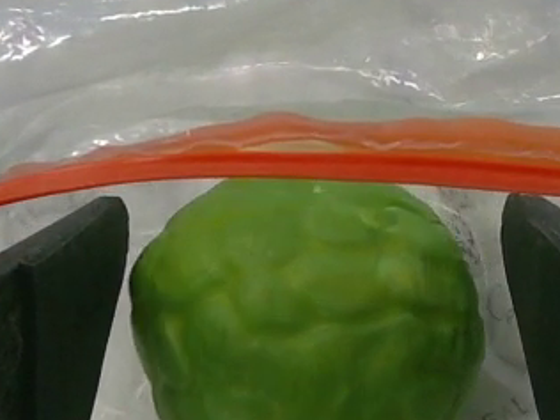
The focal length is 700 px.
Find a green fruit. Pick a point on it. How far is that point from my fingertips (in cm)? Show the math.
Where the fingertips would meet: at (313, 208), depth ~ 14.9 cm
Green fruit: at (309, 330), depth ~ 11.1 cm
Forward = object depth - fingertip depth = 11.1 - 14.9 = -3.8 cm
Right of the fingertips ~ 0.1 cm
Down from the fingertips ~ 1.5 cm
Total distance = sqrt(forward**2 + right**2 + down**2) = sqrt((-3.8)**2 + 0.1**2 + 1.5**2) = 4.1 cm
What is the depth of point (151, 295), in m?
0.125
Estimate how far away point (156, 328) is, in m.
0.122
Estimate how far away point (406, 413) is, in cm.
11.5
